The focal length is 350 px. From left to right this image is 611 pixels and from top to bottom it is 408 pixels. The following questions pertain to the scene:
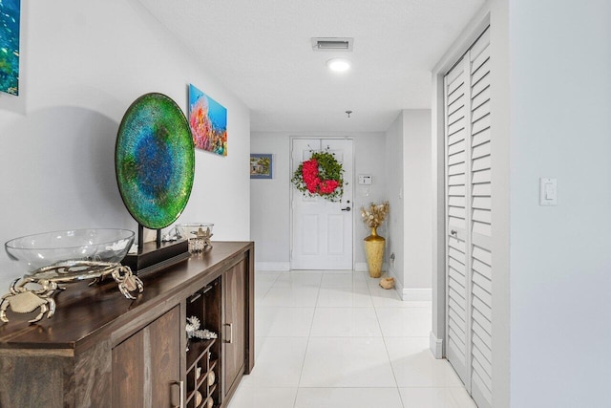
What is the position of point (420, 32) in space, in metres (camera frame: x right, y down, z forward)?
(0.71, -1.06, 2.15)

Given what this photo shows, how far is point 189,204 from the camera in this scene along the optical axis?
7.92 feet

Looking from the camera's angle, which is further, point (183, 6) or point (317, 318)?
point (317, 318)

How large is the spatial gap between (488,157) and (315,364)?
179 cm

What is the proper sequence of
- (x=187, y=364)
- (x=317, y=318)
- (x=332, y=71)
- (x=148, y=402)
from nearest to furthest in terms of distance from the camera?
(x=148, y=402), (x=187, y=364), (x=332, y=71), (x=317, y=318)

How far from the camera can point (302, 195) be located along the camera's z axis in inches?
220

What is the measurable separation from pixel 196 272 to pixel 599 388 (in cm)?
185

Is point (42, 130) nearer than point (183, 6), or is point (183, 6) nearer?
point (42, 130)

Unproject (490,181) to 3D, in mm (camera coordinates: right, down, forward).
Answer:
(969, -120, 1837)

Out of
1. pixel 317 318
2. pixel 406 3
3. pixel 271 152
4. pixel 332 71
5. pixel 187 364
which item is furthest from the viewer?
pixel 271 152

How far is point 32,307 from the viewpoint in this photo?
0.84 meters

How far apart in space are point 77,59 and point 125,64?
0.35m

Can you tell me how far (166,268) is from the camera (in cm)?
155

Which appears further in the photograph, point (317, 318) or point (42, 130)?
point (317, 318)

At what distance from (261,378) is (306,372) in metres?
0.32

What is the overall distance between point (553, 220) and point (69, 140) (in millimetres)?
2055

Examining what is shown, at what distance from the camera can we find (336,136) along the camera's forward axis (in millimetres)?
5531

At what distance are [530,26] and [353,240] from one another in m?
4.25

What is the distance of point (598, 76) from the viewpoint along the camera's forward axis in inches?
61.1

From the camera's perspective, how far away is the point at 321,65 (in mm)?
2684

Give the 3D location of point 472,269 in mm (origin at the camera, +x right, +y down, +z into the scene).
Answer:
(1005, 398, 2113)

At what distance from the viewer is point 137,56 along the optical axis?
72.1 inches

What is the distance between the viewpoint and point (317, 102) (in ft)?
12.4
